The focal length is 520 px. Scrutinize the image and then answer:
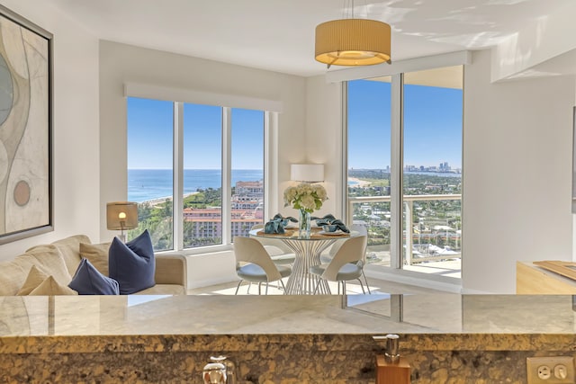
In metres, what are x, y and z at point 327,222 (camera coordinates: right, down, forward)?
(0.38, 0.29, 5.00)

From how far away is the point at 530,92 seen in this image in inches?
205

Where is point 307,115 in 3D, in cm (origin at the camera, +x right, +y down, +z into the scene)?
(27, -107, 726)

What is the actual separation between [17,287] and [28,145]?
134cm

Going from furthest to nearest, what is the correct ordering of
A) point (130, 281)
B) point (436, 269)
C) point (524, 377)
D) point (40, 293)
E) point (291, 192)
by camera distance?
point (436, 269)
point (291, 192)
point (130, 281)
point (40, 293)
point (524, 377)

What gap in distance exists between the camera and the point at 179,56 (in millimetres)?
5832

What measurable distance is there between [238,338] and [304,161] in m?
6.29

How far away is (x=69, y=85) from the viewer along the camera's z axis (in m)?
4.48

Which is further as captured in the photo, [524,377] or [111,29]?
[111,29]

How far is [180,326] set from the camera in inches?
42.1

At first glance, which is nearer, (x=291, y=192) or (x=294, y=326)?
(x=294, y=326)

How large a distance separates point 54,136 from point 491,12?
3614 mm

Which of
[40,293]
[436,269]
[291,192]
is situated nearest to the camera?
[40,293]

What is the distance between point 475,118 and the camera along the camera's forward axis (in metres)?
5.64

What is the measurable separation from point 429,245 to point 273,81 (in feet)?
9.50

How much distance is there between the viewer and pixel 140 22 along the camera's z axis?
4551 mm

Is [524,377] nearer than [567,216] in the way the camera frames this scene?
Yes

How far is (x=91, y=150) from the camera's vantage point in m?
4.97

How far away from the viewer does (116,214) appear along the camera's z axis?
4.39 metres

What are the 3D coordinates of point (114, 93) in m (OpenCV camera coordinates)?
(-1.76, -1.00, 5.27)

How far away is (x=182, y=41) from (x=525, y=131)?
11.8 feet

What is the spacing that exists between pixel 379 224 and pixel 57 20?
4263 mm

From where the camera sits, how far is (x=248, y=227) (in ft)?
22.4
